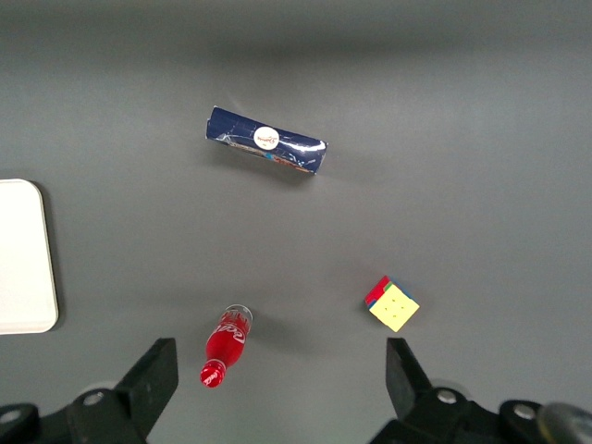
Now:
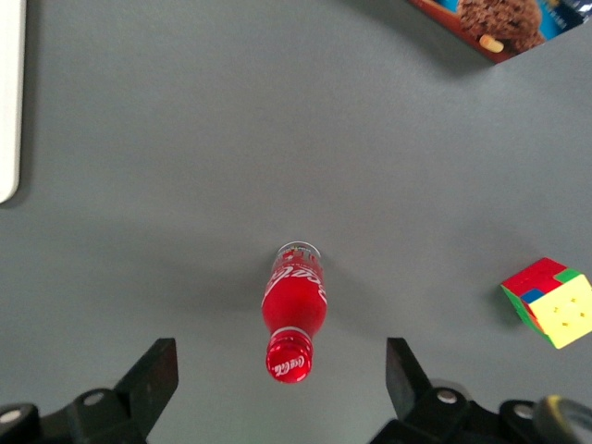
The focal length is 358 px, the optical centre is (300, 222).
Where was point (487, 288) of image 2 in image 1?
[358, 303]
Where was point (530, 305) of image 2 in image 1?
[370, 309]
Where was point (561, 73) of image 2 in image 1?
[354, 168]
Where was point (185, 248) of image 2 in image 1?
[166, 326]
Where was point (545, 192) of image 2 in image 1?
[370, 237]
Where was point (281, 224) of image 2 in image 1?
[219, 296]
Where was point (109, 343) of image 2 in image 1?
hidden
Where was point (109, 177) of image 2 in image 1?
[110, 295]
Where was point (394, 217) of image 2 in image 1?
[285, 275]
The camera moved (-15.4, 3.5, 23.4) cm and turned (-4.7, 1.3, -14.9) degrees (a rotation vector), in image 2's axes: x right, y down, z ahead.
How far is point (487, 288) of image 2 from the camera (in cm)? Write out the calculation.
In image 1: (358, 303)
Lens distortion: small
Corrected for the turn = (358, 303) rotated by (4.7, -1.3, 14.9) degrees = (330, 284)
Disparity in x = 330 - 487 = -157 px
Pixels from centre = 330 - 300 = 30 px
Depth = (focal length * move right - pixels from centre * move ahead) / disparity = (358 * (-15.4) - 30 * 23.4) / (-157) = (-5513.2 - 702) / (-157) = -6215.2 / (-157) = 39.6 cm
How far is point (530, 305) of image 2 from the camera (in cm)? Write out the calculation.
In image 1: (370, 309)
Lens distortion: small
Corrected for the turn = (370, 309) rotated by (4.7, -1.3, 14.9) degrees = (340, 292)
Disparity in x = 340 - 530 = -190 px
Pixels from centre = 340 - 300 = 40 px
Depth = (focal length * move right - pixels from centre * move ahead) / disparity = (358 * (-15.4) - 40 * 23.4) / (-190) = (-5513.2 - 936) / (-190) = -6449.2 / (-190) = 33.9 cm
